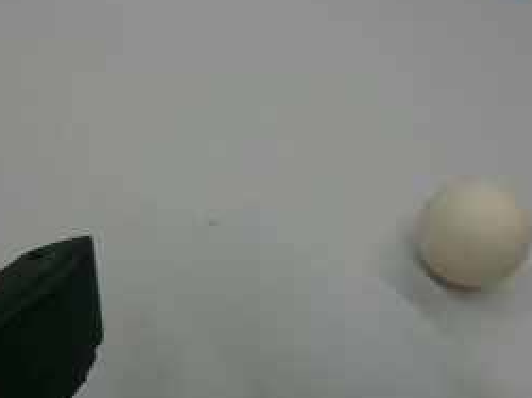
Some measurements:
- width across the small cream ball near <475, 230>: 1.5 inches
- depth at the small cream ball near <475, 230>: 6.3 inches
